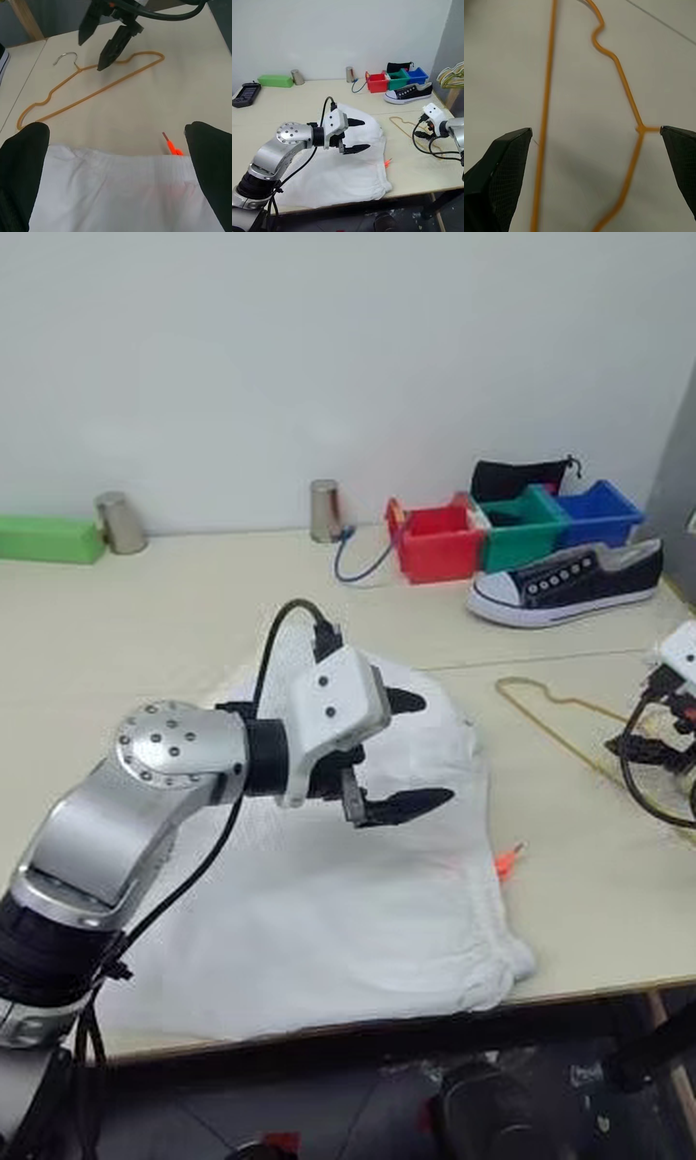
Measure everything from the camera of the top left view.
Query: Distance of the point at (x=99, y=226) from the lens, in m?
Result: 0.187 meters.
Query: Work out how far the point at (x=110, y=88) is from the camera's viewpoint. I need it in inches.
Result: 13.2 inches.
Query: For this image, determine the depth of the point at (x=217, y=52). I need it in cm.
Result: 32.7 centimeters.
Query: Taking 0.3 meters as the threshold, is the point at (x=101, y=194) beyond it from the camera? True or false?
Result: False.
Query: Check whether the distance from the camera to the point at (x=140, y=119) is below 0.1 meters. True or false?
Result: False.
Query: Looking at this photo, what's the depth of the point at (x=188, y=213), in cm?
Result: 18.4 centimeters.
